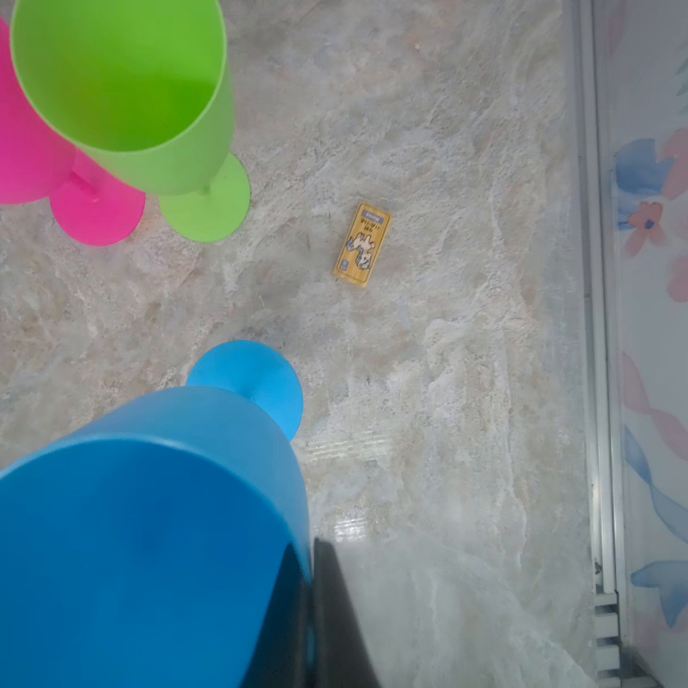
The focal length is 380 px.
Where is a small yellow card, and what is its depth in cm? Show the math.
Location: (366, 235)
Endpoints: (348, 279), (378, 209)
Size in pixels = sqrt((378 - 348)^2 + (279 - 209)^2) = 76 px
Actual size ≈ 5.9 cm
Depth = focal length * actual size / size in pixels = 380 * 5.9 / 76 = 29.5 cm
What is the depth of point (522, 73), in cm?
33.0
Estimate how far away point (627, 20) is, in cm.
35.9
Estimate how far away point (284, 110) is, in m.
0.32
